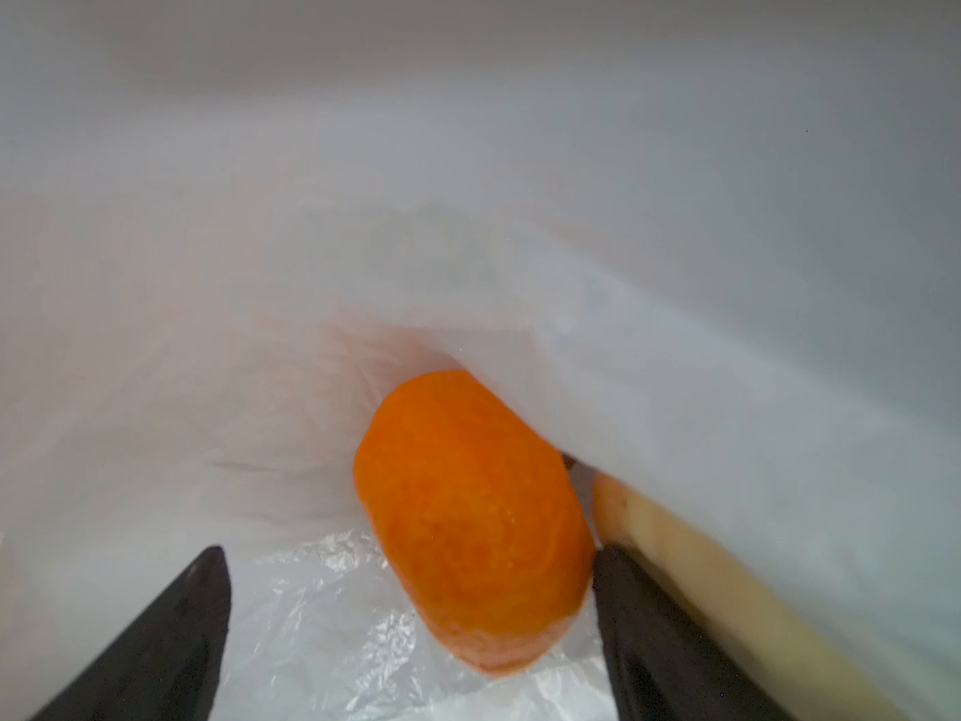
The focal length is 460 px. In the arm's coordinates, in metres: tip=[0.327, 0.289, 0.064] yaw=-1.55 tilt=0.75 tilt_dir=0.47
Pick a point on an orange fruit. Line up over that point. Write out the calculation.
Orange fruit: pixel (469, 512)
Spot straight below the gripper: (416, 574)
Error right in the picture ≈ 0.012 m
Error up in the picture ≈ 0.013 m
Picture right, in the arm's axes = (cos(yaw), sin(yaw)) = (cos(-1.55), sin(-1.55)) = (0.021, -1.000)
Picture up, in the arm's axes = (-sin(yaw), cos(yaw)) = (1.000, 0.021)
Move = error right * picture right + error up * picture up = 0.012 * (0.021, -1.000) + 0.013 * (1.000, 0.021) = (0.013, -0.012) m
Target = tip + move = (0.327, 0.289) + (0.013, -0.012) = (0.340, 0.277) m
Length of the move = sqrt(0.013^2 + (-0.012)^2) = 0.018 m
Lined up before the move (within 0.02 m)? 0.018 < 0.02, so yes
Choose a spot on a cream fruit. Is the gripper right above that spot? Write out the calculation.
Cream fruit: pixel (687, 564)
Spot straight below the gripper: (416, 574)
Error right in the picture ≈ 0.049 m
Error up in the picture ≈ 0.008 m
Picture right, in the arm's axes = (cos(yaw), sin(yaw)) = (cos(-1.55), sin(-1.55)) = (0.021, -1.000)
Picture up, in the arm's axes = (-sin(yaw), cos(yaw)) = (1.000, 0.021)
Move = error right * picture right + error up * picture up = 0.049 * (0.021, -1.000) + 0.008 * (1.000, 0.021) = (0.009, -0.049) m
Target = tip + move = (0.327, 0.289) + (0.009, -0.049) = (0.336, 0.240) m
Length of the move = sqrt(0.009^2 + (-0.049)^2) = 0.050 m
Lined up (within 0.02 m)? 0.050 >= 0.02, so no
